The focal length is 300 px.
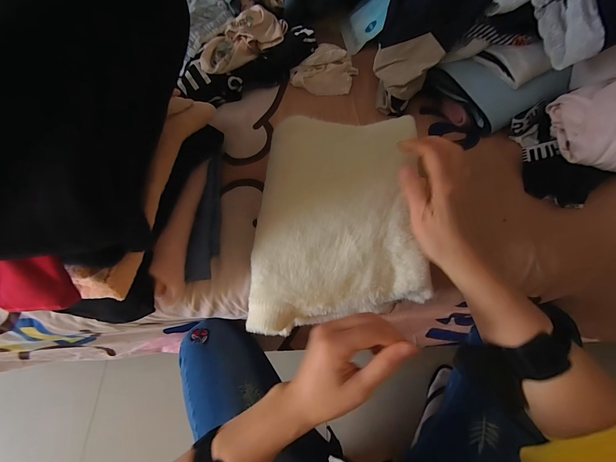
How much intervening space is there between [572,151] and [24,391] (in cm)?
163.9

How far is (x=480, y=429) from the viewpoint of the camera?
0.413 metres

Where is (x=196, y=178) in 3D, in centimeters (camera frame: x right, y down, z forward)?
(-16.9, -8.0, 45.2)

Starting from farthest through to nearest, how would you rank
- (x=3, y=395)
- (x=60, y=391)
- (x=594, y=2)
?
(x=60, y=391)
(x=3, y=395)
(x=594, y=2)

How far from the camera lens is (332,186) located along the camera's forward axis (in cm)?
37.9

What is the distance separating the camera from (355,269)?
34.8 centimetres

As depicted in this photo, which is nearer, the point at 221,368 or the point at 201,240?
the point at 201,240

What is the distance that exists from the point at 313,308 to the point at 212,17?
23.87 inches

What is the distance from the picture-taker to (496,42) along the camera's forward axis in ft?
1.541

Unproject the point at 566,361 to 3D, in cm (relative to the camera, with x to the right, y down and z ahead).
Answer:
(23.7, 12.0, 27.4)

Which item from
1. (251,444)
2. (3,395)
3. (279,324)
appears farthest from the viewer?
(3,395)

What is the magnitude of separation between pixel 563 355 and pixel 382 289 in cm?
17.4

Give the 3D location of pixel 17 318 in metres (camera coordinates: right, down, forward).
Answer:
(-0.408, 0.123, 0.420)

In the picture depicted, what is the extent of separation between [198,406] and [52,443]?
3.483ft

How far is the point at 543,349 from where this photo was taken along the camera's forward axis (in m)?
0.280

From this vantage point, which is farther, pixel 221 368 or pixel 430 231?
pixel 221 368

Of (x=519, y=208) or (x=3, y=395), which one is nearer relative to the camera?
(x=519, y=208)

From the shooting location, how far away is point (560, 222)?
404 millimetres

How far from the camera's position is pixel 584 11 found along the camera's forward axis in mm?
394

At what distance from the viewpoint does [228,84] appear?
0.556 metres

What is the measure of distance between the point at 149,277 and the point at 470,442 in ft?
1.591

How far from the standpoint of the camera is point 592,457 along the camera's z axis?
0.797 ft

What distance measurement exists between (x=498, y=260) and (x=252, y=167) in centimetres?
40.0
